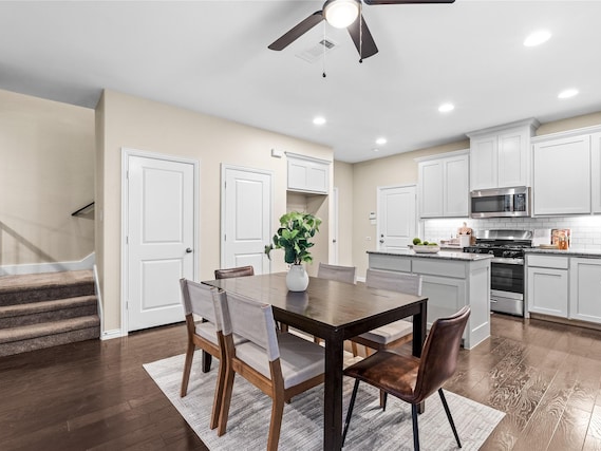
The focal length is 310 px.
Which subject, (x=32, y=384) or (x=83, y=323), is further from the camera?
(x=83, y=323)

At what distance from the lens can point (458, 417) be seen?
6.72 ft

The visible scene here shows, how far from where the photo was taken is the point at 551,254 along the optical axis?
4.09 m

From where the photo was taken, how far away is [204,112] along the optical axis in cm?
419

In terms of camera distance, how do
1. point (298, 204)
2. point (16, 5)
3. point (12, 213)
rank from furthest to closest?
point (298, 204) → point (12, 213) → point (16, 5)

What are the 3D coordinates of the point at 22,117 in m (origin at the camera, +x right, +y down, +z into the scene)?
(-4.00, -1.55, 4.43)

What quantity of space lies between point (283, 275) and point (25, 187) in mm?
4167

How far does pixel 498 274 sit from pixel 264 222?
3.49 m

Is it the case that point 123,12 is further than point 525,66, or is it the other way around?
point 525,66

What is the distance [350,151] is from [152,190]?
3922 mm

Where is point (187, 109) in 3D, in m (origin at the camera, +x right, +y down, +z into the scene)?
(-1.48, -1.52, 4.07)

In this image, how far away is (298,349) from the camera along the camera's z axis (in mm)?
1938

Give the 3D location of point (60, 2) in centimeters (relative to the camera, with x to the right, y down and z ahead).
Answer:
(-164, -152, 210)

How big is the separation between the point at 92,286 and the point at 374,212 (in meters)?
5.32

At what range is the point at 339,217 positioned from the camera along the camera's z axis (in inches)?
281

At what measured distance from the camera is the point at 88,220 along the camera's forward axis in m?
4.90

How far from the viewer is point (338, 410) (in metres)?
1.50

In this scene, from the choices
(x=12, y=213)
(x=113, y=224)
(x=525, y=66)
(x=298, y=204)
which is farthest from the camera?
(x=298, y=204)

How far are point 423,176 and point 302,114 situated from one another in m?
2.72

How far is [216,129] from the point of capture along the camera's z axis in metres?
4.36

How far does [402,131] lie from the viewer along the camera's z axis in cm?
504

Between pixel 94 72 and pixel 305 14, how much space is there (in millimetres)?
2216

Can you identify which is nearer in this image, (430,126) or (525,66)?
(525,66)
